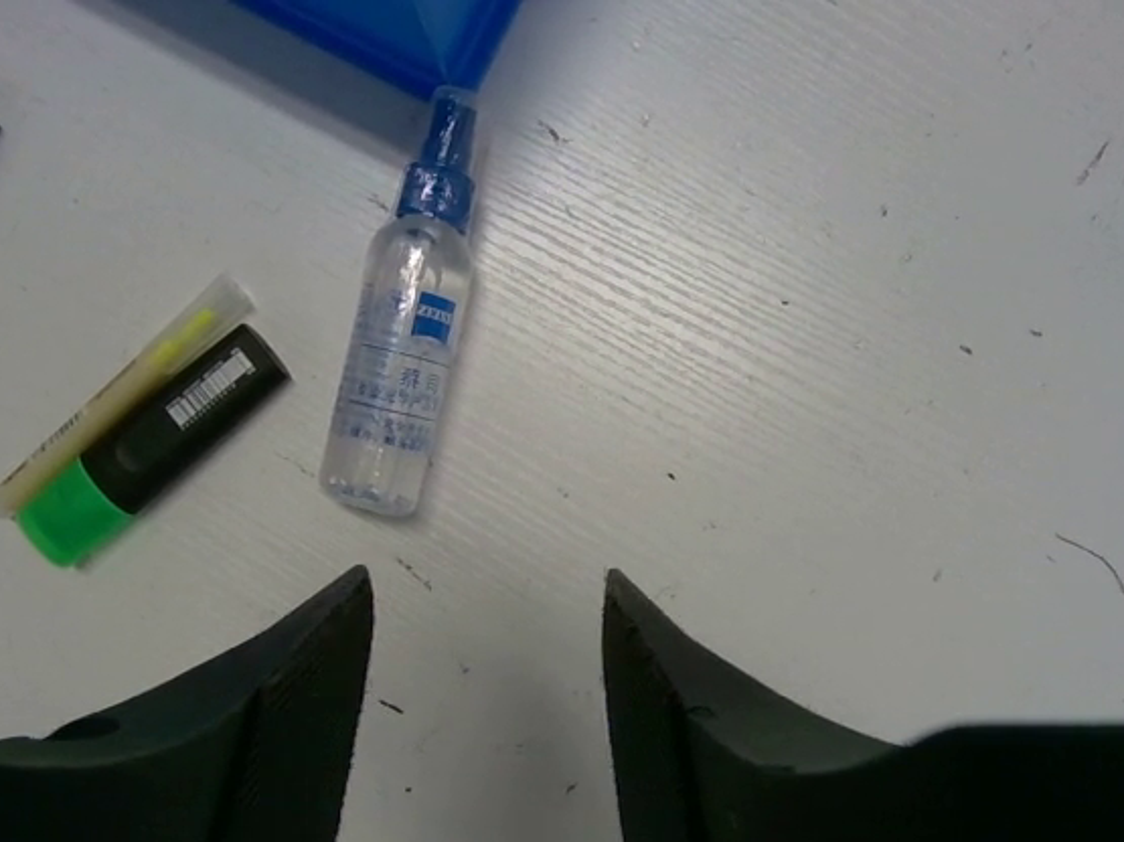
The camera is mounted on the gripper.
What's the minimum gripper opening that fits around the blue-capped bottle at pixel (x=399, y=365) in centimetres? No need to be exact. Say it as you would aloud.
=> Three centimetres.
